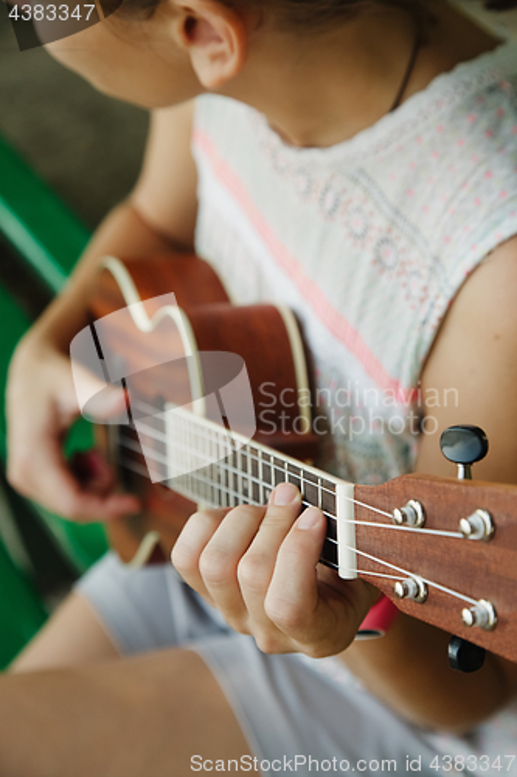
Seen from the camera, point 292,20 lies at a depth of 0.581 metres.
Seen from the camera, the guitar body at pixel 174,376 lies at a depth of 0.699 metres.
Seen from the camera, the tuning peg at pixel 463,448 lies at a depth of 0.484 metres.
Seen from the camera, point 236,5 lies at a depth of 0.565 metres.
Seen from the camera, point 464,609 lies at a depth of 0.484 metres.
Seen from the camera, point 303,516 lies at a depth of 0.540 metres.
